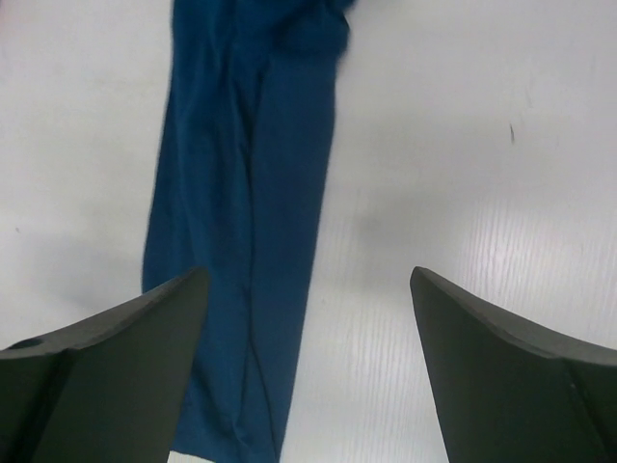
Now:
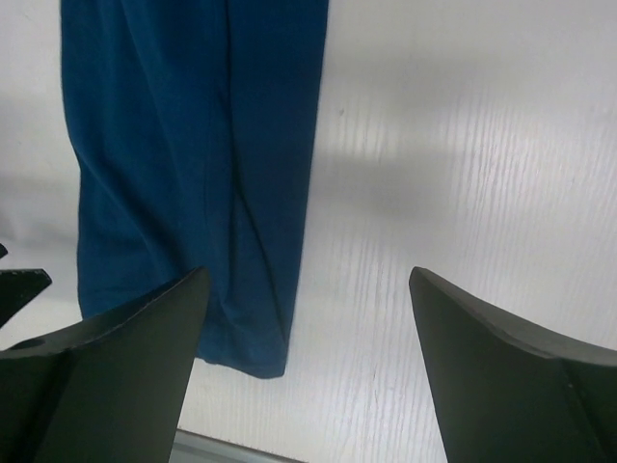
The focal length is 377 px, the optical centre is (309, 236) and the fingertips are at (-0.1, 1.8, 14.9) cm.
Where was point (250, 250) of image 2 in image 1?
[255, 387]
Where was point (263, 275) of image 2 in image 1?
[264, 406]
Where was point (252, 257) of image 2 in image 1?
[256, 392]
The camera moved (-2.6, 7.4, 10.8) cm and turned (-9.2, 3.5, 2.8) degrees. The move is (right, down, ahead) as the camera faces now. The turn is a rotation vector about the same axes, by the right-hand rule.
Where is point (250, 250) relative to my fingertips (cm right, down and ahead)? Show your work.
Match in image 1: (255, 387)
Lens distortion: small
With the camera's turn undone = (255, 387) rotated by (9.2, -3.5, -2.8) degrees = (240, 324)
Shift in y = 324 − 250 = 74 px
Pixels from centre = 324 − 236 = 88 px
Depth = (focal length × move down − pixels from centre × move ahead) / shift = (377 × 7.4 − 88 × 10.8) / 74 = (2789.8 − 950.4) / 74 = 1839.4 / 74 = 24.9 cm
Right of the camera = (x − centre x) × depth / focal length = (250 − 309) × 24.9 / 377 = -3.9 cm
Down from the camera = (y − centre y) × depth / focal length = (250 − 236) × 24.9 / 377 = 0.9 cm
Offset = (right, down, depth) − fingertips = (-3.9, 0.9, 24.9) − (-0.1, 1.8, 14.9) = (-3.8, -0.9, 10.0) cm
Between the fingers? no
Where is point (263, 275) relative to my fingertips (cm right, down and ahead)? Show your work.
Match in image 1: (264, 406)
Lens distortion: small
With the camera's turn undone = (264, 406) rotated by (9.2, -3.5, -2.8) degrees = (250, 341)
Shift in y = 341 − 275 = 66 px
Pixels from centre = 341 − 236 = 105 px
Depth = (focal length × move down − pixels from centre × move ahead) / shift = (377 × 7.4 − 105 × 10.8) / 66 = (2789.8 − 1134) / 66 = 1655.8 / 66 = 25.1 cm
Right of the camera = (x − centre x) × depth / focal length = (263 − 309) × 25.1 / 377 = -3.1 cm
Down from the camera = (y − centre y) × depth / focal length = (275 − 236) × 25.1 / 377 = 2.6 cm
Offset = (right, down, depth) − fingertips = (-3.1, 2.6, 25.1) − (-0.1, 1.8, 14.9) = (-3.0, 0.8, 10.2) cm
Between the fingers? no
